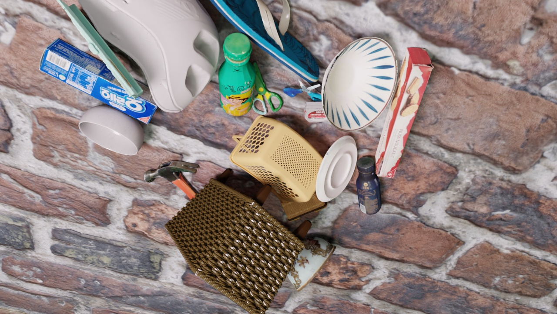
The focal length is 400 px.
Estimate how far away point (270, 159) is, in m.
0.819
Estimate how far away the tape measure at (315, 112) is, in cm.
83.3
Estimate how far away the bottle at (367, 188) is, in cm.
95.6
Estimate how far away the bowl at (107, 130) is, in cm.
86.4
